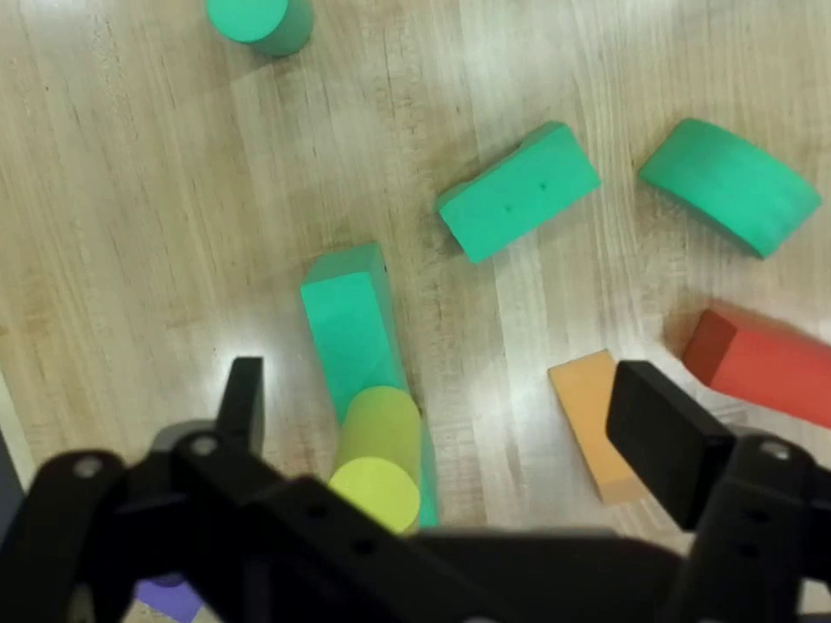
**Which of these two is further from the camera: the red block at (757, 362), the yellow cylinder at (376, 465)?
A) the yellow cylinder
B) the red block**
B

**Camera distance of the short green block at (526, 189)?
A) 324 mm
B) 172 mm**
A

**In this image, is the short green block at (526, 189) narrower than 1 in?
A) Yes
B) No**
B

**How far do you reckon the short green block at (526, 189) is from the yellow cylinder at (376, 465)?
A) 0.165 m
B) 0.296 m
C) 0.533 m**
A

